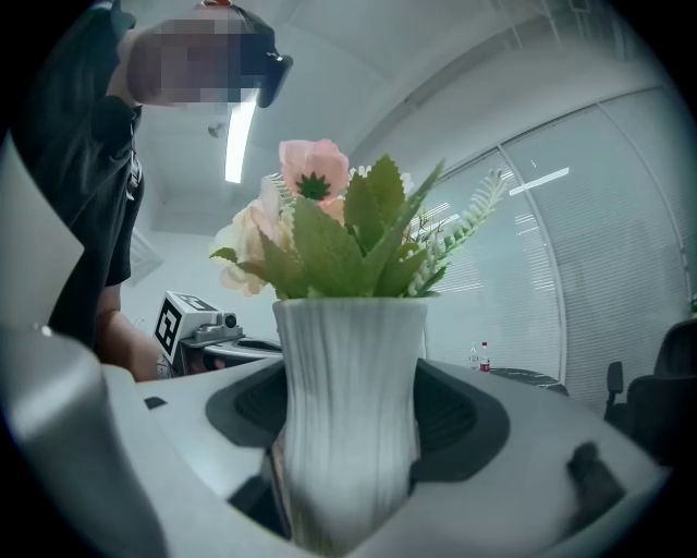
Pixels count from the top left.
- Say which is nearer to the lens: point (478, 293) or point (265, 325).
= point (478, 293)
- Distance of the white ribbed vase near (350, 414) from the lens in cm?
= 5
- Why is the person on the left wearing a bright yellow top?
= The person's top is actually dark, close to black, not bright yellow.
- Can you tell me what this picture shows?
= A fisheye view of a pale vase of pink and cream flowers with green leaves, with a person in dark clothing at the left and a glass-partitioned office-like room behind.
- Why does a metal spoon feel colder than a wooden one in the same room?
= Metal conducts heat away from your hand faster than wood does, so it feels colder even at the same temperature.
